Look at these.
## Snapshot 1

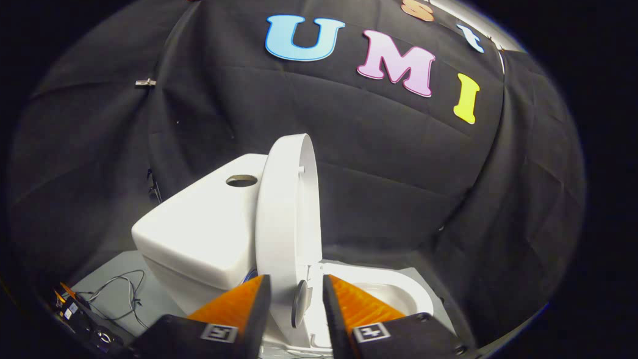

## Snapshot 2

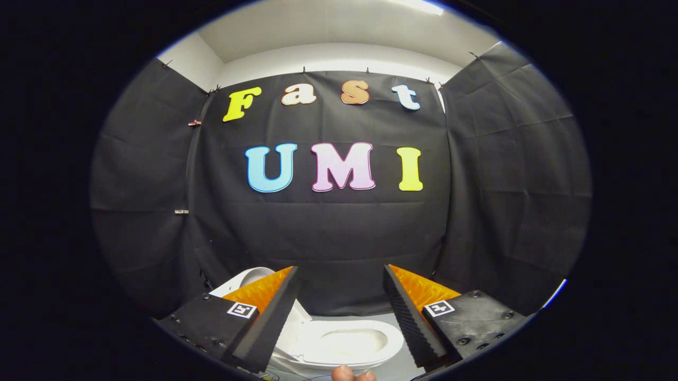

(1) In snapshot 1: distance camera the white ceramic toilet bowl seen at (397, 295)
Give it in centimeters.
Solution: 51.6 centimeters.
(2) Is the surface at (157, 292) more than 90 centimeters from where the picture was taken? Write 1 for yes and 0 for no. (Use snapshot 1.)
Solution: 0
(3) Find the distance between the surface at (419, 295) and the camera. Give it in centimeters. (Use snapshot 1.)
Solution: 47.2 centimeters.
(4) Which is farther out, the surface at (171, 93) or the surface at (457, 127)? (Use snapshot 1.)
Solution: The surface at (457, 127).
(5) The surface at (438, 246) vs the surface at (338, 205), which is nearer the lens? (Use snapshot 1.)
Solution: The surface at (338, 205).
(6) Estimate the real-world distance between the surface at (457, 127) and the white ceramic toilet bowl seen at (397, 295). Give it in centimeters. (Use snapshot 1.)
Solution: 88.9 centimeters.
